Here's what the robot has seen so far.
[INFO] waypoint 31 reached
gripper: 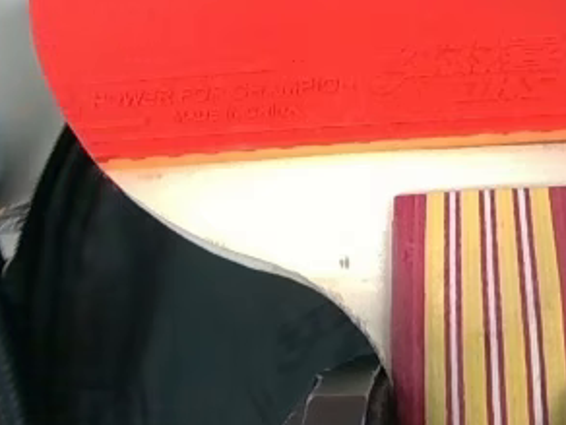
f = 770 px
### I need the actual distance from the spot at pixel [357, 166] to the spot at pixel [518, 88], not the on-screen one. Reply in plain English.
Roughly 24 mm.

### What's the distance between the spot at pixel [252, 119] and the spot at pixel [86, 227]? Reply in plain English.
I'd say 107 mm.

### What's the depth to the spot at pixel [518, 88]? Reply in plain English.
I'd say 101 mm.

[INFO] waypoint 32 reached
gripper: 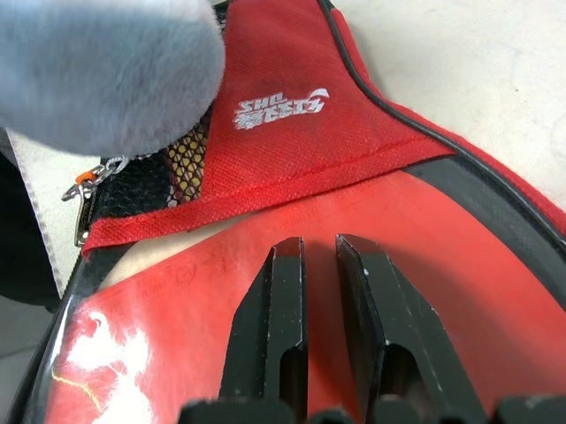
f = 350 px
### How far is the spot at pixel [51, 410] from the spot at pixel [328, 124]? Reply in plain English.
Best guess: 124 mm.

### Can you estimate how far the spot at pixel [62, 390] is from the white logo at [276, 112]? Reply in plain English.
Just about 114 mm.

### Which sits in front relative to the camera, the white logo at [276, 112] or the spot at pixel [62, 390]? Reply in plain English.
It looks like the spot at pixel [62, 390] is nearer.

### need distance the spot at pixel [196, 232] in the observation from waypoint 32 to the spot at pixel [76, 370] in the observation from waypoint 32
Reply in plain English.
I get 55 mm.

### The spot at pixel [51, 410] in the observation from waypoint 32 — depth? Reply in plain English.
96 mm, roughly.

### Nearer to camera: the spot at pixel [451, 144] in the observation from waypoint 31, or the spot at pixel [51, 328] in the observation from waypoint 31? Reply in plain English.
The closer one is the spot at pixel [451, 144] in the observation from waypoint 31.

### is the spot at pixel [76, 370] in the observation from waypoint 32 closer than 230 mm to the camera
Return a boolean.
True

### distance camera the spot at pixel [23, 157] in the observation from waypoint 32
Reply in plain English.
I'd estimate 187 mm.

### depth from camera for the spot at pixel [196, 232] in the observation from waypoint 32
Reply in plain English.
The spot at pixel [196, 232] in the observation from waypoint 32 sits about 123 mm away.

